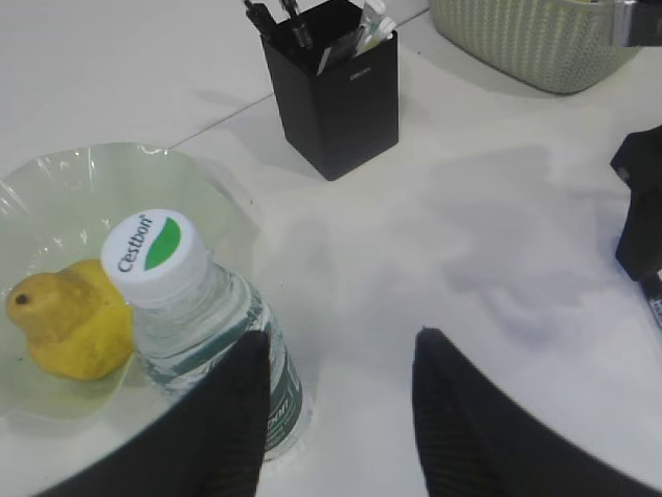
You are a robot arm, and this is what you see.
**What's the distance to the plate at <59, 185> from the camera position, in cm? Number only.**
39.8

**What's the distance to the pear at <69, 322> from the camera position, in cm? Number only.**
29.7

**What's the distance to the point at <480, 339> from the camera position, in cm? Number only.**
32.9

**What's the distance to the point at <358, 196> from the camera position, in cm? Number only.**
41.3

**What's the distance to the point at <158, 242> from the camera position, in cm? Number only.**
17.4

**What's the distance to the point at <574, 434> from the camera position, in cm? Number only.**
29.1

